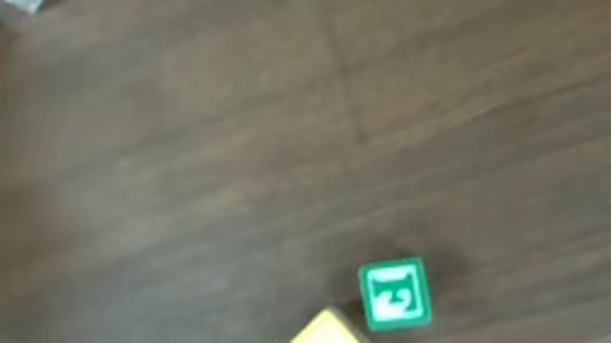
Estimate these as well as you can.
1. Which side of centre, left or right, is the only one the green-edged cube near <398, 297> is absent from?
left
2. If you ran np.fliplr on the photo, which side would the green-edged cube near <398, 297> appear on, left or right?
left
